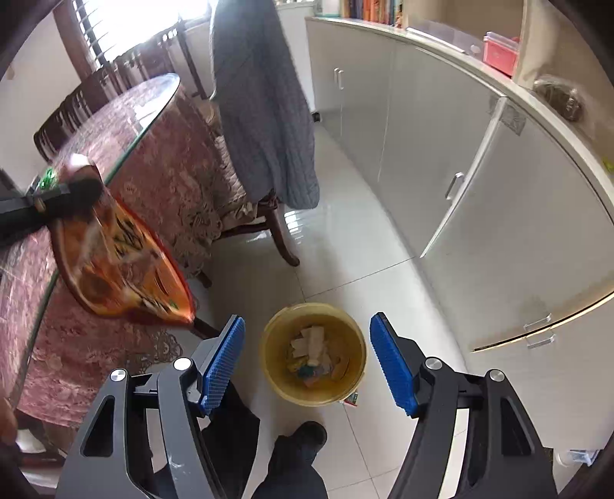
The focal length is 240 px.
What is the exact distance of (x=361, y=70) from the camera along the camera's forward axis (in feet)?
2.200

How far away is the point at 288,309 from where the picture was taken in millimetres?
627

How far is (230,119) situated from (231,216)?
0.291 meters

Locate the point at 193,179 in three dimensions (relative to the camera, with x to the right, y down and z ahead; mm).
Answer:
(-224, -158, 418)

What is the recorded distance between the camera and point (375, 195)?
1.112 meters

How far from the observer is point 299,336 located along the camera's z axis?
0.818 m

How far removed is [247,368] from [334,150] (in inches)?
49.12

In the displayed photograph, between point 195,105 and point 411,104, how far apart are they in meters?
0.607

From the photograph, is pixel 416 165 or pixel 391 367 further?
pixel 416 165

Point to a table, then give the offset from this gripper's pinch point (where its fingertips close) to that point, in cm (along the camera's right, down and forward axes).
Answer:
(127, 161), offset (-25.3, -17.2, 11.3)

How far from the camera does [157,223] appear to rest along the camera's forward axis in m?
0.324

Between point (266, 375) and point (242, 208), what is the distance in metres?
0.444

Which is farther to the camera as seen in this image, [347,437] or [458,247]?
[347,437]

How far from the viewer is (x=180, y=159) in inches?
14.74

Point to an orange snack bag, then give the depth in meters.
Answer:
[123, 261], 0.111 meters

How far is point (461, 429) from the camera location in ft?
1.915

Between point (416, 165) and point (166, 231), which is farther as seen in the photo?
point (416, 165)

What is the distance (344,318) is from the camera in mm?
621

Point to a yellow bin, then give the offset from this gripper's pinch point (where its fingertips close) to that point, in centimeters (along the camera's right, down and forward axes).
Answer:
(313, 353), offset (2.6, 29.9, 64.8)

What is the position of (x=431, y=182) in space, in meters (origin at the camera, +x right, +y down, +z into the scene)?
(0.384, -0.228, 0.617)
